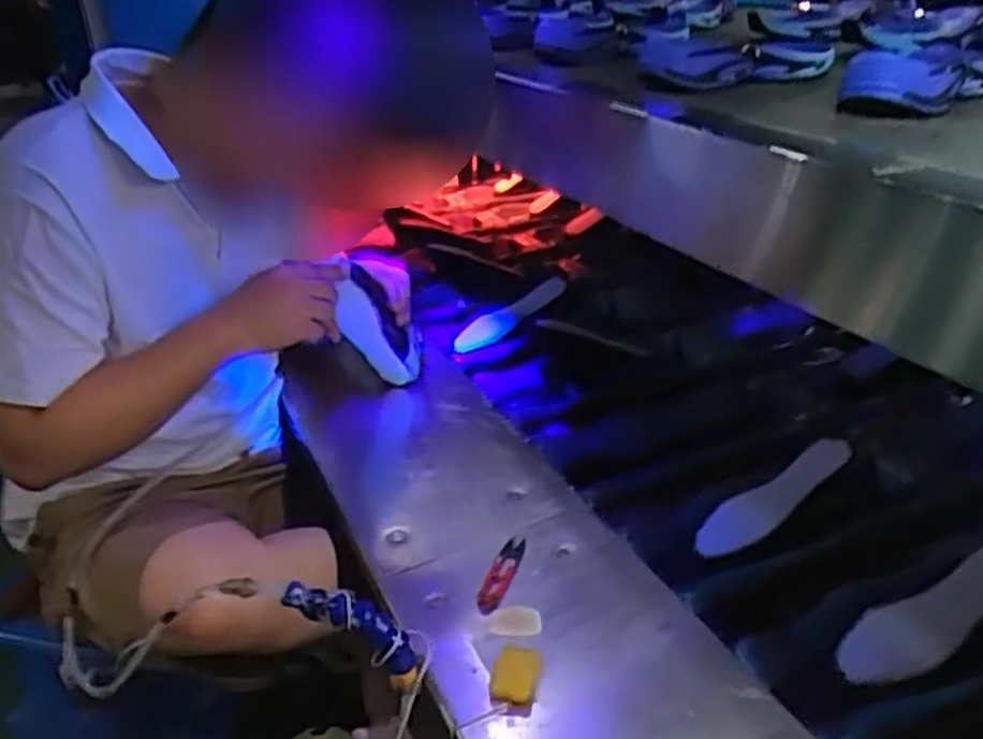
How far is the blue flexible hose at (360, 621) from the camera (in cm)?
67.6
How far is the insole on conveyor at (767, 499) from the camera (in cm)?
90.6
